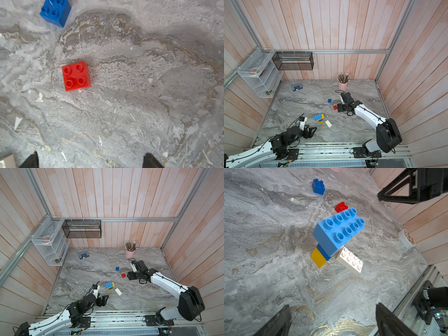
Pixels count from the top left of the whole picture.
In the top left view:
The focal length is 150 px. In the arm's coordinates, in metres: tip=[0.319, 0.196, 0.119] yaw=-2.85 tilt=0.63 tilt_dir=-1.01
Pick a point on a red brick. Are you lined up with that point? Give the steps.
Red brick: at (76, 76)
Spot straight below the gripper: (107, 131)
Offset right in the picture ≈ -0.038 m
Offset up in the picture ≈ 0.068 m
Picture right, in the arm's axes = (cos(yaw), sin(yaw)) = (cos(-2.85), sin(-2.85)) = (-0.958, -0.287)
Picture up, in the arm's axes = (-sin(yaw), cos(yaw)) = (0.287, -0.958)
Move = offset right × picture right + offset up × picture up = -0.038 × (-0.958, -0.287) + 0.068 × (0.287, -0.958) = (0.056, -0.054) m
Goal = tip + move = (0.319, 0.196) + (0.056, -0.054) = (0.375, 0.142) m
Length of the move = √(0.056² + (-0.054)²) = 0.078 m
Lined up (within 0.02 m)? 0.078 ≥ 0.02, so no
